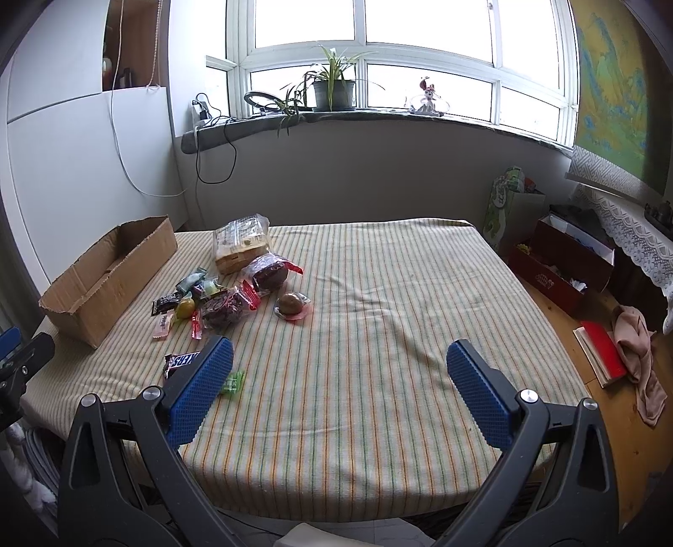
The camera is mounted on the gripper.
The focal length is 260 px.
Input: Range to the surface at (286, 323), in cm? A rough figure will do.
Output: I'd say 27cm.
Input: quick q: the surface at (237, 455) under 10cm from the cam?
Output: no
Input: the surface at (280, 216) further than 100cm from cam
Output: no
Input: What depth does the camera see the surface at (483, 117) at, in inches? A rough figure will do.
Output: Approximately 51in.
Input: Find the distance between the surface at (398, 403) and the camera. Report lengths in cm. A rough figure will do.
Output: It's roughly 19cm from the lens.
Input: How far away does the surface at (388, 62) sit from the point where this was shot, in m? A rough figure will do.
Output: Looks like 1.13m.
